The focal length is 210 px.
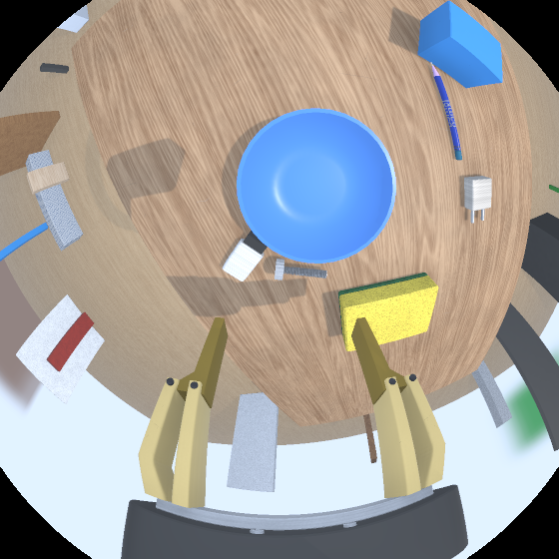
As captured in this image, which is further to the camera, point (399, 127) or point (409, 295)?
point (409, 295)

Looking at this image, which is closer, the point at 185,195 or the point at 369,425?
the point at 185,195

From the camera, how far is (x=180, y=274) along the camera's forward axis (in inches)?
8.19

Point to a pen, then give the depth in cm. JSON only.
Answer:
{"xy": [447, 114], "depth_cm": 10.0}

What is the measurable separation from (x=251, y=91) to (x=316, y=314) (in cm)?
22.8

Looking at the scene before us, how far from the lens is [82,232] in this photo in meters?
1.049

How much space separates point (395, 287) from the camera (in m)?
0.189

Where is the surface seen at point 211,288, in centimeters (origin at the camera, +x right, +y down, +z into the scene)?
(-7.4, 1.0, 21.7)

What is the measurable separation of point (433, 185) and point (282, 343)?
24.9cm

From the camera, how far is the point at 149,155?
140 millimetres

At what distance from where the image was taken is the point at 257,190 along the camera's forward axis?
0.481 feet

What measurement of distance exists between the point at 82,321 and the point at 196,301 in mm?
2356

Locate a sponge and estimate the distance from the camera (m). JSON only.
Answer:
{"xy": [389, 307], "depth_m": 0.185}

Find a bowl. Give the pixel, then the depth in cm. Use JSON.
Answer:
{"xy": [315, 186], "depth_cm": 15.3}

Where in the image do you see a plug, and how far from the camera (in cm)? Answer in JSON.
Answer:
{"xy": [245, 257], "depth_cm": 18.4}

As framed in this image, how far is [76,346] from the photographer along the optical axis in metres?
1.303

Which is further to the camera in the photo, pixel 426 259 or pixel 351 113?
pixel 426 259

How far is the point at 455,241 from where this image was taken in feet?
0.563

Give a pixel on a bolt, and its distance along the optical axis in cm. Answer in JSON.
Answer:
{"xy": [296, 271], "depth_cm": 18.8}

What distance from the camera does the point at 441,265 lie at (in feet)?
0.619

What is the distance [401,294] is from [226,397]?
2.517 metres

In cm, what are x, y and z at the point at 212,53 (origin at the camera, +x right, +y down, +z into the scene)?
(-5.5, -18.4, 9.1)
